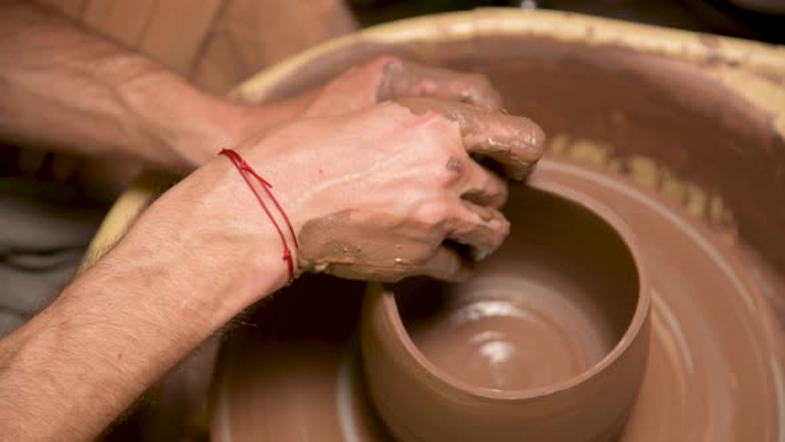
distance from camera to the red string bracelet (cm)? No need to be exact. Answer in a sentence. The camera is 50cm from the red string bracelet.
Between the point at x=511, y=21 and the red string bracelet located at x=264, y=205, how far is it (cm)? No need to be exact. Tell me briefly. roughly 23cm
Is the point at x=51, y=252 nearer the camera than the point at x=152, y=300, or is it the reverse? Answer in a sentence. Pretty sure it's the point at x=152, y=300.
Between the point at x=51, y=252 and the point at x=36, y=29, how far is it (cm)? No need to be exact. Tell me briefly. approx 12cm
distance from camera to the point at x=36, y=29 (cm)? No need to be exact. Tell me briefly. Around 62cm.
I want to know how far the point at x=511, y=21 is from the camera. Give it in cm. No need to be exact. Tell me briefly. Depth: 66cm.
